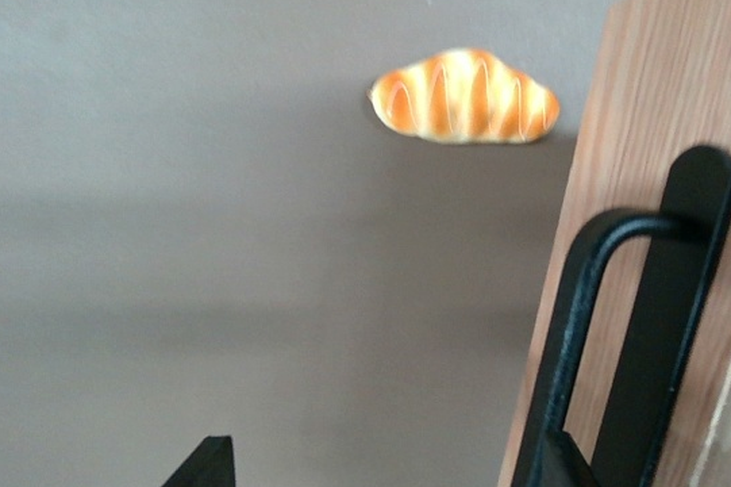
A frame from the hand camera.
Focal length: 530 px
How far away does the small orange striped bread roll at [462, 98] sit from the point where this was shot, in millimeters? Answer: Its depth is about 350 millimeters.
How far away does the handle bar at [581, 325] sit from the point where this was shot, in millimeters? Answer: Its depth is about 147 millimeters.
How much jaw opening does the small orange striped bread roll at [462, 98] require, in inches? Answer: Looks like 2.5 inches.
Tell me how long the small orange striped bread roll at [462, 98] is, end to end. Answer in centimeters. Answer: I'd guess 13.1 centimeters.
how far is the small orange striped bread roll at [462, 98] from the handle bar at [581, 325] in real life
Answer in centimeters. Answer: Roughly 23.8 centimeters in a straight line.
